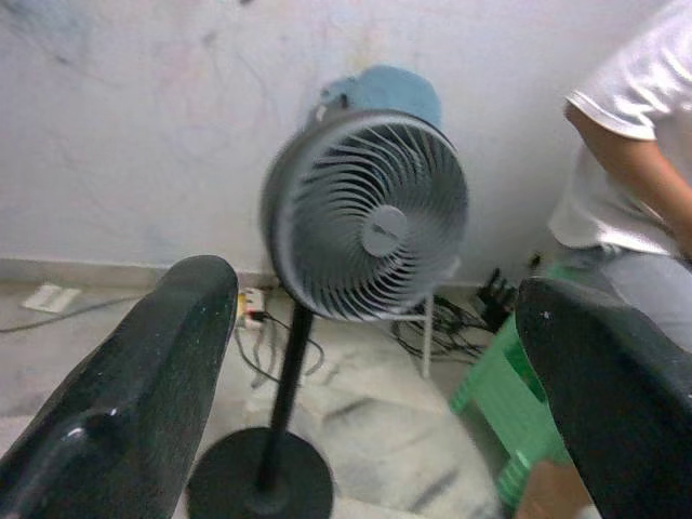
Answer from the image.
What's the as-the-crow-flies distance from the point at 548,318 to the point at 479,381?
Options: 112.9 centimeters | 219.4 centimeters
112.9 centimeters
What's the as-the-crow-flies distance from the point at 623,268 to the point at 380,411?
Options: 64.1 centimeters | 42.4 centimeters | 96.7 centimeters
64.1 centimeters
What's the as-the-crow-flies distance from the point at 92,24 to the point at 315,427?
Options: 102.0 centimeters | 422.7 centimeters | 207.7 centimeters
102.0 centimeters
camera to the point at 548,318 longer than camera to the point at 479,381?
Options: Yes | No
No
